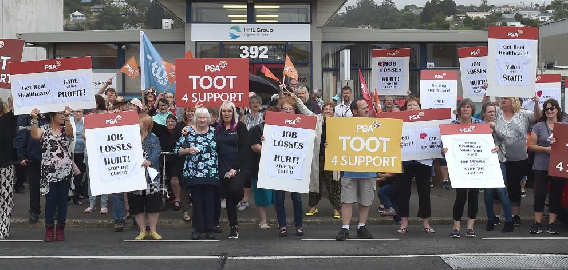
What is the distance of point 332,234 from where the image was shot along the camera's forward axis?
976cm

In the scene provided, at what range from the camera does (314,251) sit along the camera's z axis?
8.40 metres

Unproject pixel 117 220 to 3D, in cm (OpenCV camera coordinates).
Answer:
(-240, 124, 1016)

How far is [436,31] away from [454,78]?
8.65 metres

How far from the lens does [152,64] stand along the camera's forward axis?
1364 centimetres

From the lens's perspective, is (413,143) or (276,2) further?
(276,2)

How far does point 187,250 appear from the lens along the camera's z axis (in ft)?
28.0

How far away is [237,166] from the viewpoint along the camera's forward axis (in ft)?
30.9

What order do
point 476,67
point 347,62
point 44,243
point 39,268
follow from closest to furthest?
point 39,268, point 44,243, point 476,67, point 347,62

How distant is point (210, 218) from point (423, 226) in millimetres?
3007

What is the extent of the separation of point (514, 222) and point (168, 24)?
18.7 metres

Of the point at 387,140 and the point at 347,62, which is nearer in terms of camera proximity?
the point at 387,140

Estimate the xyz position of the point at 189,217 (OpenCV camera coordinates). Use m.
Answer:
(-1.43, 1.25, 10.72)

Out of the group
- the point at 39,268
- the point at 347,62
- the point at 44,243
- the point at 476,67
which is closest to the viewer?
the point at 39,268

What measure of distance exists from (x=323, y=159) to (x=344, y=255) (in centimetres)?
274

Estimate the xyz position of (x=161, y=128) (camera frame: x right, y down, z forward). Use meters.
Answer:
(-1.95, -0.11, 11.23)

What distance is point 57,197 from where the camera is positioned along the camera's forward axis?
9.31m

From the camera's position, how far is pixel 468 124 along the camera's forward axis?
9500mm

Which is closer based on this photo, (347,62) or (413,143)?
(413,143)

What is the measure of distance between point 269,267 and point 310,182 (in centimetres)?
272

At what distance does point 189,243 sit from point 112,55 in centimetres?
1516

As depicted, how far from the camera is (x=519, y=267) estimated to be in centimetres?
747

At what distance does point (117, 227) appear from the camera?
10.1m
